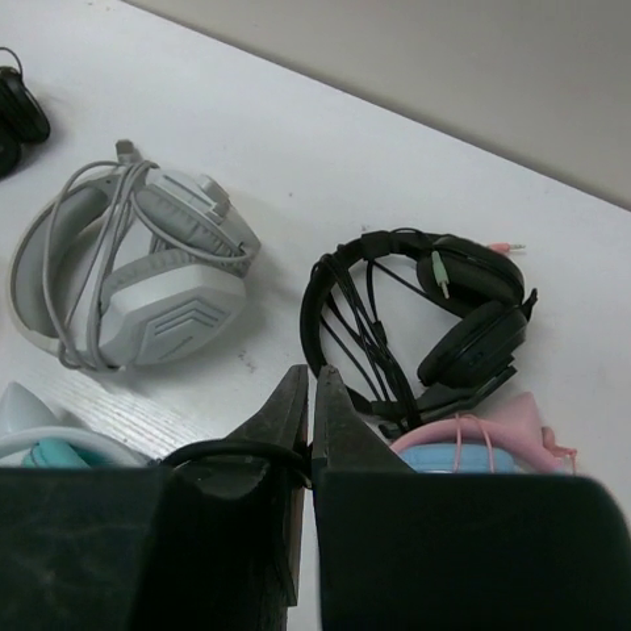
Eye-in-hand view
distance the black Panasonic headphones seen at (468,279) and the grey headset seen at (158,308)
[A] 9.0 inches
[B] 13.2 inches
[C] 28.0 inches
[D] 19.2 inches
[A] 9.0 inches
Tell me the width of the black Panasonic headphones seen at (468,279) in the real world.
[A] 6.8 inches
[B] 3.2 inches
[A] 6.8 inches
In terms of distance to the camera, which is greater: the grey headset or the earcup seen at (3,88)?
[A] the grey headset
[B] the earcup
[B] the earcup
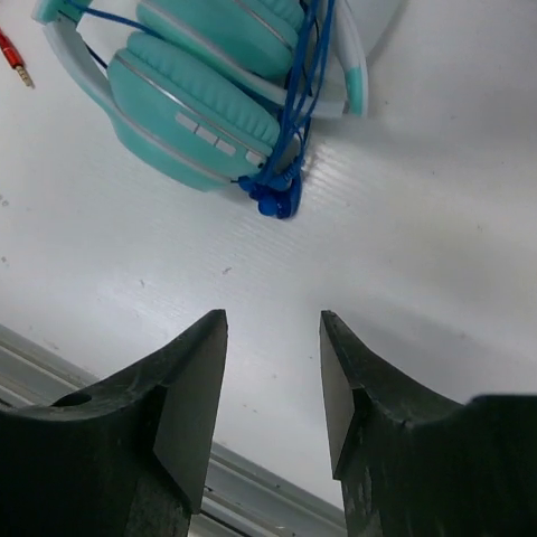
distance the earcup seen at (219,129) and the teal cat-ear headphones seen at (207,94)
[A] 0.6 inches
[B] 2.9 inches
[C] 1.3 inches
[A] 0.6 inches
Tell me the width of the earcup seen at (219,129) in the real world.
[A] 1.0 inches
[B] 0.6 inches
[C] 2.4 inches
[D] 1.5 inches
[D] 1.5 inches
